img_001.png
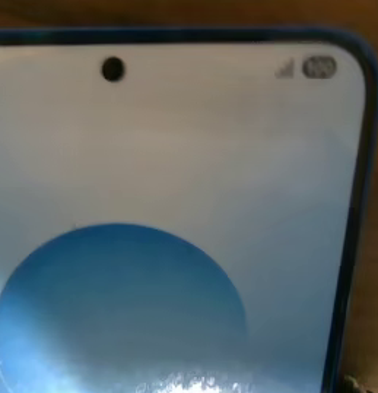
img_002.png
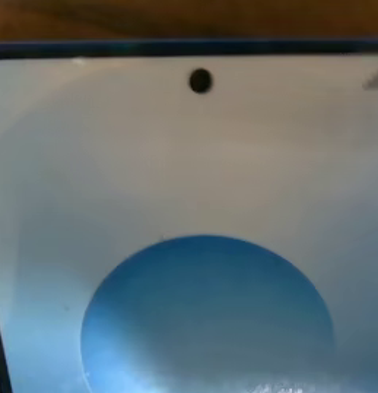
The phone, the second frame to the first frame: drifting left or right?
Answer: left
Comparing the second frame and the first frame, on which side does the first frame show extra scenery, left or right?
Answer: right
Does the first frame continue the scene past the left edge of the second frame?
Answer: no
